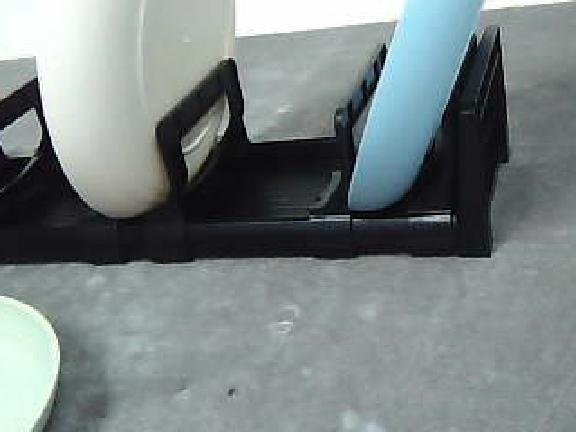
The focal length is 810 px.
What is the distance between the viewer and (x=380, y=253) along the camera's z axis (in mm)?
418

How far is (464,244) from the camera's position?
0.397 m

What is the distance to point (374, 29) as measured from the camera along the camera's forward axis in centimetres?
76.2

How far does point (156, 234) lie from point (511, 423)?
235 mm

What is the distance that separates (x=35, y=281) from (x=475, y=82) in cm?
26.6

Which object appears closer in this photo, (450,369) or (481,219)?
(450,369)

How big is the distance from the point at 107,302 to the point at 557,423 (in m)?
0.246

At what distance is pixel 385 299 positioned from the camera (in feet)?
1.253

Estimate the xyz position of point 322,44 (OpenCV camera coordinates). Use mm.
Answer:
(32, -156, 760)

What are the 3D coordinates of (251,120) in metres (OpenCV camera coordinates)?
(-0.027, -0.072, 0.631)

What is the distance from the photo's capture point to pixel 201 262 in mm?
452

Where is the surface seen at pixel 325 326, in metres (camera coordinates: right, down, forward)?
(0.017, 0.051, 0.373)

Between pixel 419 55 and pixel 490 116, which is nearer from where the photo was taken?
pixel 419 55

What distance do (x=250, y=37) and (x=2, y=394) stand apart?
20.83 inches

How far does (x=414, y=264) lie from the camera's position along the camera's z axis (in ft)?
1.319

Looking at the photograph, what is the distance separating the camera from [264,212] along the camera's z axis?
0.474 meters

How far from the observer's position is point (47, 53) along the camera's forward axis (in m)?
0.374

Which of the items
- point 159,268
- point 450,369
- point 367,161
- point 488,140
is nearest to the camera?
point 450,369

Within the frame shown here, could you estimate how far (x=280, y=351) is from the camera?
1.195ft

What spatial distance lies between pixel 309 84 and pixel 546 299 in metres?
0.362

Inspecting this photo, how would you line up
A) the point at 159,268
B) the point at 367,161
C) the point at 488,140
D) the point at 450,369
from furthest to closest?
the point at 159,268 → the point at 488,140 → the point at 367,161 → the point at 450,369

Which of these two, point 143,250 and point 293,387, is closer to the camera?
point 293,387
